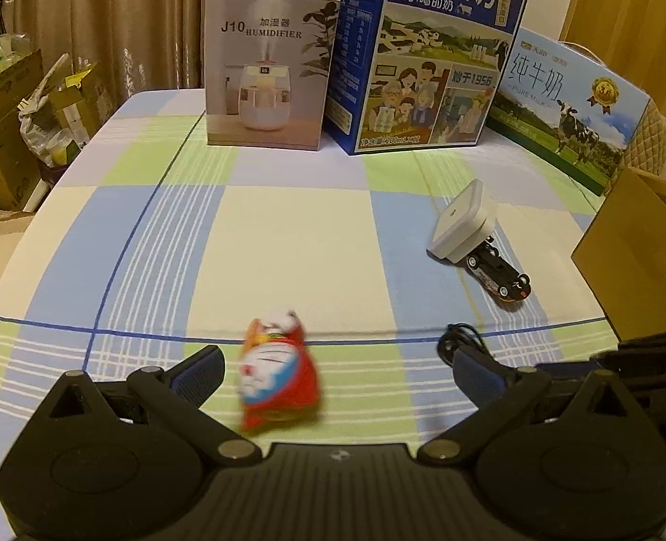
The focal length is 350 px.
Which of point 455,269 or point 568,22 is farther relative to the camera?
point 568,22

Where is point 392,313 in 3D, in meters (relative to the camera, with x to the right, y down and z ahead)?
(0.045, 0.032, 0.258)

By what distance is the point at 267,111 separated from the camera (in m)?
0.355

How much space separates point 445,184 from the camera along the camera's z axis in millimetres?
390

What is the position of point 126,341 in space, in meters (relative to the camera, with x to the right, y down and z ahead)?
(-0.143, 0.050, 0.209)

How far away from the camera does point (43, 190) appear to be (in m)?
0.759

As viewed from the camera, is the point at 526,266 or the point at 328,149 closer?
the point at 526,266

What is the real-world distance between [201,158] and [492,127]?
0.492 m

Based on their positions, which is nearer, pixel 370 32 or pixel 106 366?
pixel 106 366

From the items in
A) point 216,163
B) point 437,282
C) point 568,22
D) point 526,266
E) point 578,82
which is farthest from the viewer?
point 568,22

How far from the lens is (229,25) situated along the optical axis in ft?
0.909

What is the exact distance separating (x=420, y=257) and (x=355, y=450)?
0.256 meters

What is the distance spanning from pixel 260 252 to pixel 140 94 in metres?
0.439

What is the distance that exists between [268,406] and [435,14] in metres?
0.395

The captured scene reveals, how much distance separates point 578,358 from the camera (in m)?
0.244

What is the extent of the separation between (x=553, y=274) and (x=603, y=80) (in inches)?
13.90

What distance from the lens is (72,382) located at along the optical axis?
0.239 feet

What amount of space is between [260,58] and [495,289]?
1.038ft

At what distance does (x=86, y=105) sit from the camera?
2.171 ft

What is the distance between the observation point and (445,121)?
42.1 centimetres

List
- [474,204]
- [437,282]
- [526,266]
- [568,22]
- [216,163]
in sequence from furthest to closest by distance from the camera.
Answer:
[568,22] → [216,163] → [526,266] → [437,282] → [474,204]

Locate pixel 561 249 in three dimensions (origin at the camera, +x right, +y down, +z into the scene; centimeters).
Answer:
(26.4, -2.4, 34.4)

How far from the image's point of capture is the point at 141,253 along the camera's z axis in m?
0.263
